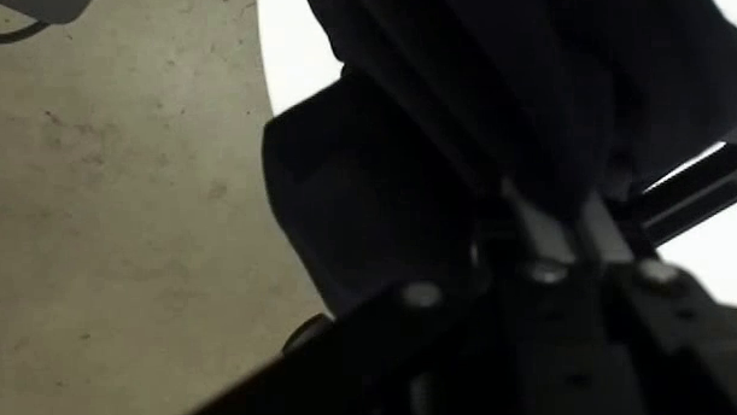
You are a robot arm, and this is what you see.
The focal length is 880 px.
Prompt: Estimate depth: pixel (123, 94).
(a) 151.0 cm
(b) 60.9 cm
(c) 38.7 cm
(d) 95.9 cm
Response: (a)

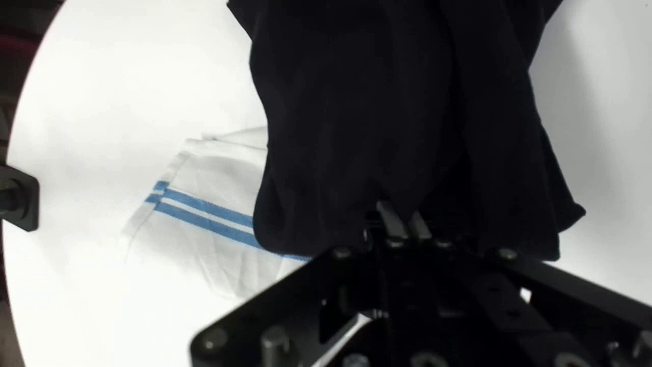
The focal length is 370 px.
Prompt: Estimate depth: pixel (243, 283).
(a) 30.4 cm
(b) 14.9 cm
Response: (a)

